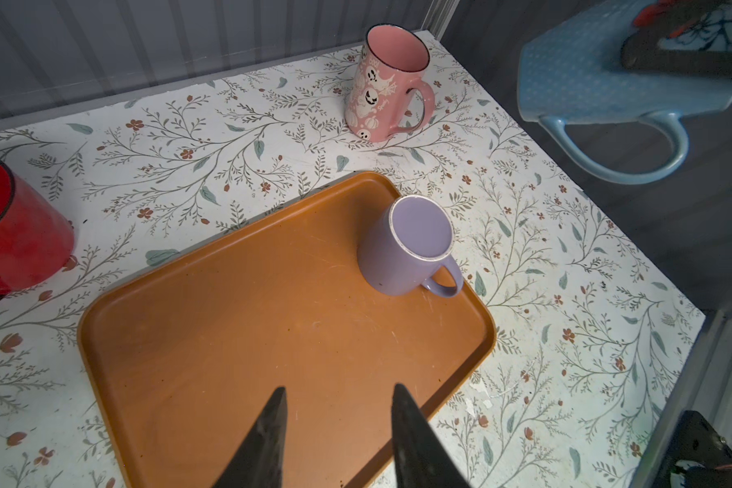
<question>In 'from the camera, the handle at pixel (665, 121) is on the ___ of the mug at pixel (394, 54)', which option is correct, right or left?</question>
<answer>right</answer>
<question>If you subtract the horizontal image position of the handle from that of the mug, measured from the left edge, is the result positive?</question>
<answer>no</answer>
